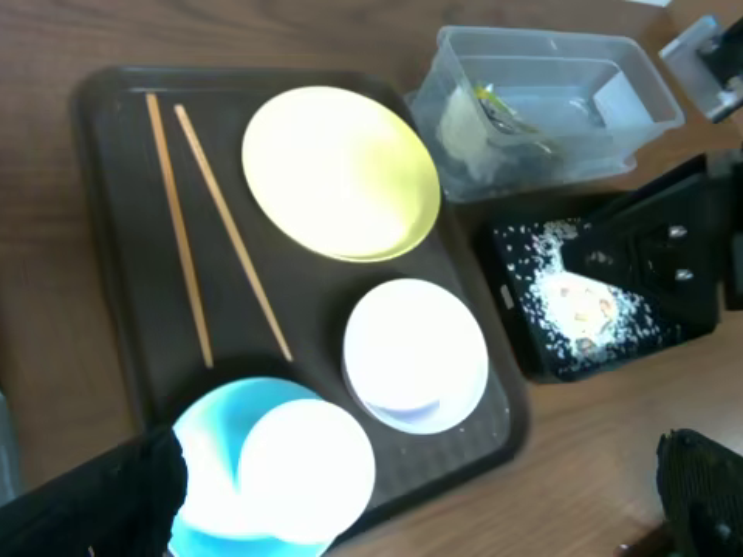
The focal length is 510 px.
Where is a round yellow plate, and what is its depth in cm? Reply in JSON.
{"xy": [338, 161], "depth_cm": 47.4}
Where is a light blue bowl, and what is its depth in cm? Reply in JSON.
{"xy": [220, 418], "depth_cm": 32.2}
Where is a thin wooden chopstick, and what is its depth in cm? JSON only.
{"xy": [178, 109], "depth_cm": 42.7}
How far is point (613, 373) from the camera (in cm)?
52.7
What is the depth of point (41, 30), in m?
0.409
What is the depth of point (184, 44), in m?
0.462
